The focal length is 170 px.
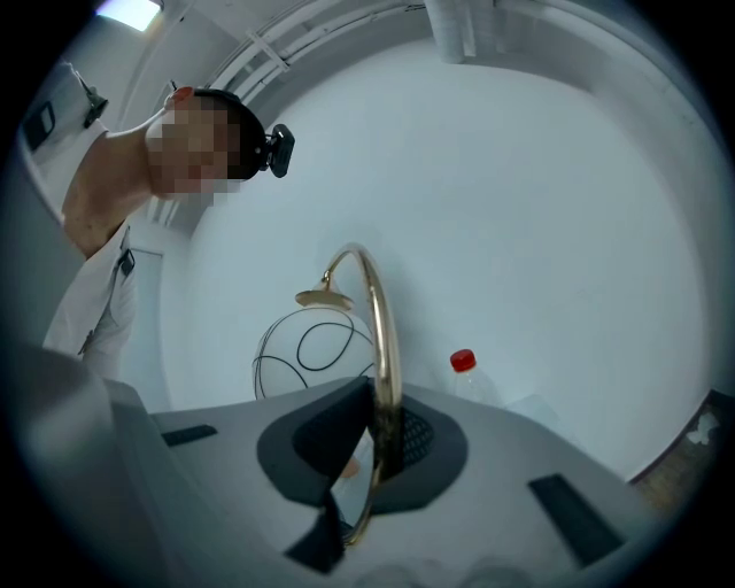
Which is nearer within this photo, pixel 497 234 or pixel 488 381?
pixel 488 381

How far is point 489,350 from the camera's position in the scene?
1.057 ft

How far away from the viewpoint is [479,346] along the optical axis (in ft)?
1.08

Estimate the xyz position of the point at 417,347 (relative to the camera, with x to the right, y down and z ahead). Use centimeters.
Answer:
(11.1, 13.0, 37.2)

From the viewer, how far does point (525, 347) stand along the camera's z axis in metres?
0.30

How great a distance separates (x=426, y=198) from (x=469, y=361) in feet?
1.33

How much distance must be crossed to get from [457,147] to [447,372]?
0.63 m

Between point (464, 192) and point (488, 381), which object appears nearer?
point (488, 381)

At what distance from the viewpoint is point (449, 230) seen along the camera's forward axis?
0.39m

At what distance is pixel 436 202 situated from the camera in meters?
0.41

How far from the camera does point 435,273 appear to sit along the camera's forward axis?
38.0 cm

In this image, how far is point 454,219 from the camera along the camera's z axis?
1.265 feet

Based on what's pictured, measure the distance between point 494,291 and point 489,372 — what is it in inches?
7.21

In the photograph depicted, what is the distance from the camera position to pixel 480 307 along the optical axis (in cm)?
33.9

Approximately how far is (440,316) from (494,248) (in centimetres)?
20.8

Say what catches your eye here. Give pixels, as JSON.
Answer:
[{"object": "arch", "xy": [379, 323]}]

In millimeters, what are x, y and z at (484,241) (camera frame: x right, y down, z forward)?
(274, -114, 357)

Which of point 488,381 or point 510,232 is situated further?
point 510,232
